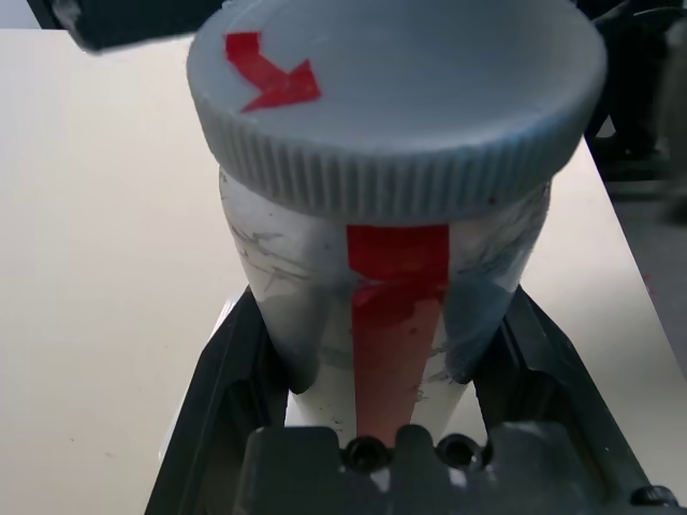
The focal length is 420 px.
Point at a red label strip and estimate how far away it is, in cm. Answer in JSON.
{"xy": [397, 311], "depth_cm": 6.5}
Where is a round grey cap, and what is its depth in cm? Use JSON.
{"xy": [366, 112], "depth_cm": 4.8}
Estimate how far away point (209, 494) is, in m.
0.065
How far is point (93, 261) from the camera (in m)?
0.309
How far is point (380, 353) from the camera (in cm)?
7.3
